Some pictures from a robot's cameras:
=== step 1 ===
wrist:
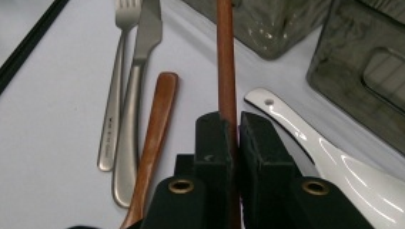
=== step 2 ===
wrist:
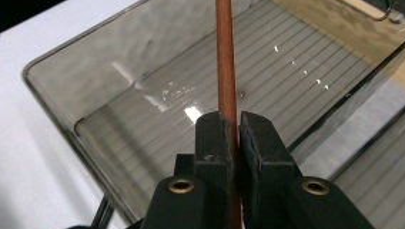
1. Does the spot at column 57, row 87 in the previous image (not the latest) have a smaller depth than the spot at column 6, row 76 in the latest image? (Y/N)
Y
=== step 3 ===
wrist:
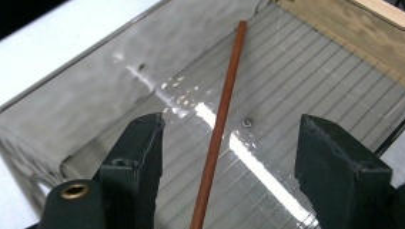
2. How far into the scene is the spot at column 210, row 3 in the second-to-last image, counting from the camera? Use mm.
284 mm
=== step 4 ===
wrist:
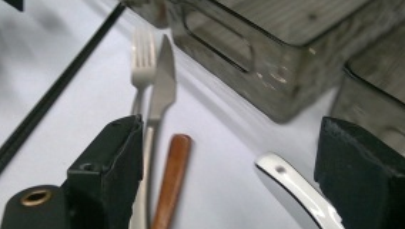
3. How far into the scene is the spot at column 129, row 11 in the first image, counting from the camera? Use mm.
275 mm
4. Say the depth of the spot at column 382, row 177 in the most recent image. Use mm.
68 mm
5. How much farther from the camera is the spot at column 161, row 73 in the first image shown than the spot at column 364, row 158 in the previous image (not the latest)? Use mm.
155 mm
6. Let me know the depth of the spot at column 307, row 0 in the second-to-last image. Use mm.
279 mm
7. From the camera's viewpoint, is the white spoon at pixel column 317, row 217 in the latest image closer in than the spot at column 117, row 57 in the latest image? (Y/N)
Y
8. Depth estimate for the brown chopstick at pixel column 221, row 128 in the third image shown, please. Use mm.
227 mm
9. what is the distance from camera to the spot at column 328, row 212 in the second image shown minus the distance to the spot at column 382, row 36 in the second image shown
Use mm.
-207 mm
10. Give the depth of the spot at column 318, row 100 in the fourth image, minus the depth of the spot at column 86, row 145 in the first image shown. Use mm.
41 mm
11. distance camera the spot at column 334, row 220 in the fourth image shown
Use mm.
178 mm
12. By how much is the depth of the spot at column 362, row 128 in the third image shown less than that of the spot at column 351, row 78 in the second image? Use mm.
48 mm
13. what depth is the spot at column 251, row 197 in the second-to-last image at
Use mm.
207 mm
